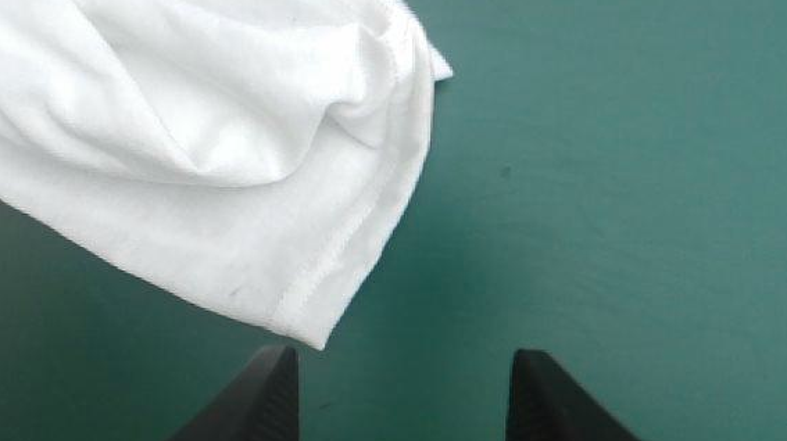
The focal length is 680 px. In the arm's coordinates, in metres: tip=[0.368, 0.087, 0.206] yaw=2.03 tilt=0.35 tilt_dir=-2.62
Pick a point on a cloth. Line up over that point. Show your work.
Cloth: at (207, 110)
Where the gripper would land: (405, 303)
Error right in the picture ≈ -0.069 m
Error up in the picture ≈ 0.065 m
Picture right, in the arm's axes = (cos(yaw), sin(yaw)) = (cos(2.03), sin(2.03)) = (-0.443, 0.896)
Picture up, in the arm's axes = (-sin(yaw), cos(yaw)) = (-0.896, -0.443)
Move = error right × picture right + error up × picture up = -0.069 × (-0.443, 0.896) + 0.065 × (-0.896, -0.443) = (-0.028, -0.091) m
New position = tip + move = (0.368, 0.087) + (-0.028, -0.091) = (0.340, -0.004) m
Distance to move = √((-0.028)² + (-0.091)²) = 0.095 m
Lined up to begin with (within 0.02 m)? 0.095 ≥ 0.02, so no
